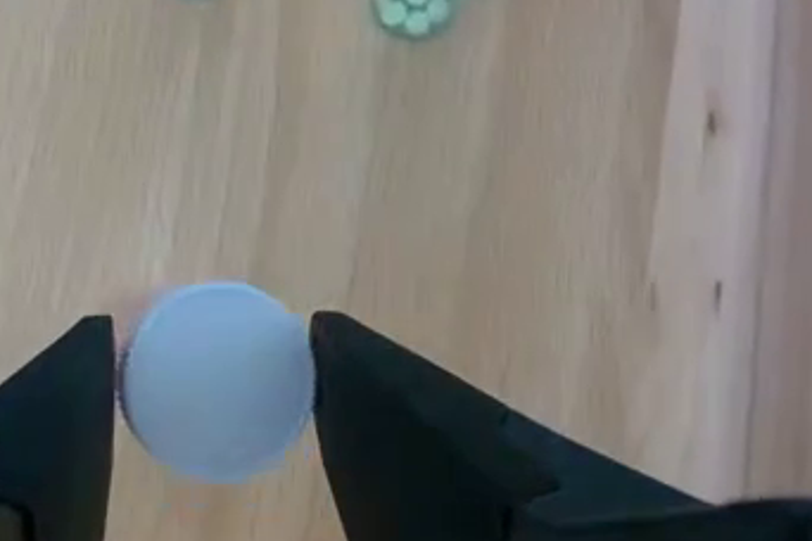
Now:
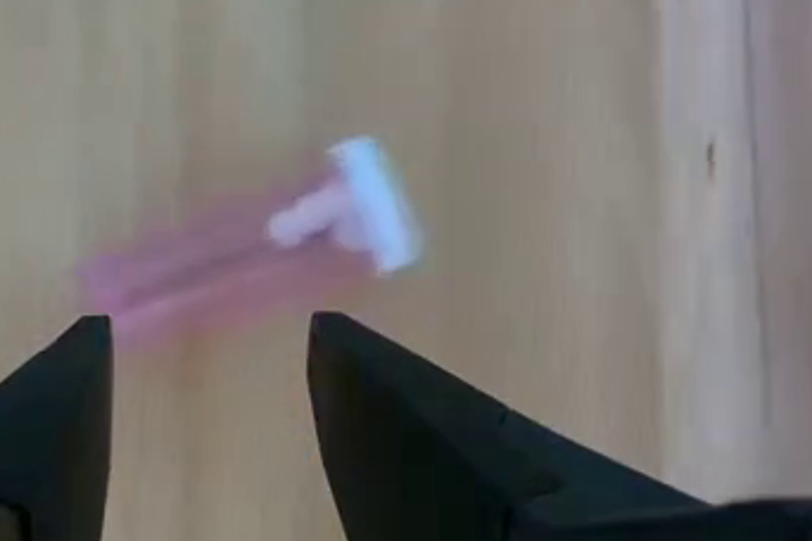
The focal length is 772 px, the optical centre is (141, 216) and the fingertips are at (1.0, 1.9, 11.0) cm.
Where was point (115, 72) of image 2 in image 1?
[221, 127]
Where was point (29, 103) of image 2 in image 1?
[149, 140]
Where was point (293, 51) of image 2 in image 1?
[364, 133]
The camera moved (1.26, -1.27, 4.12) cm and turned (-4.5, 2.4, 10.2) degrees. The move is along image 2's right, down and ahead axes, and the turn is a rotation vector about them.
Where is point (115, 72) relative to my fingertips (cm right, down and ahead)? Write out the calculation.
Same point in image 1: (221, 127)
Lens distortion: small
Without the rotation = (221, 127) rotated by (4.5, -2.4, -10.2) degrees = (167, 55)
Parallax in x = 167 − 115 = 52 px
Pixels from centre = 167 − 141 = 26 px
Depth = (focal length × move right − pixels from centre × move ahead) ÷ parallax = (772 × 1.26 − 26 × 4.12) ÷ 52 = (972.72 − 107.12) ÷ 52 = 865.6 ÷ 52 = 16.6 cm
Right of the camera = (x − centre x) × depth ÷ focal length = (115 − 141) × 16.6 ÷ 772 = -0.6 cm
Down from the camera = (y − centre y) × depth ÷ focal length = (72 − 216) × 16.6 ÷ 772 = -3.1 cm
Offset = (right, down, depth) − fingertips = (-0.6, -3.1, 16.6) − (1.0, 1.9, 11.0) = (-1.6, -5.0, 5.6) cm
Between the fingers? no
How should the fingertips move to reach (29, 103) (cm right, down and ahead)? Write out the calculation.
Same point in image 1: (149, 140)
Lens distortion: small
Without the rotation = (149, 140) rotated by (4.5, -2.4, -10.2) degrees = (98, 81)
Parallax in x = 98 − 29 = 69 px
Pixels from centre = 98 − 141 = -43 px
Depth = (focal length × move right − pixels from centre × move ahead) ÷ parallax = (772 × 1.26 − (-43) × 4.12) ÷ 69 = (972.72 − (-177.16)) ÷ 69 = 1149.88 ÷ 69 = 16.7 cm
Right of the camera = (x − centre x) × depth ÷ focal length = (29 − 141) × 16.7 ÷ 772 = -2.4 cm
Down from the camera = (y − centre y) × depth ÷ focal length = (103 − 216) × 16.7 ÷ 772 = -2.4 cm
Offset = (right, down, depth) − fingertips = (-2.4, -2.4, 16.7) − (1.0, 1.9, 11.0) = (-3.4, -4.3, 5.7) cm
Between the fingers? no
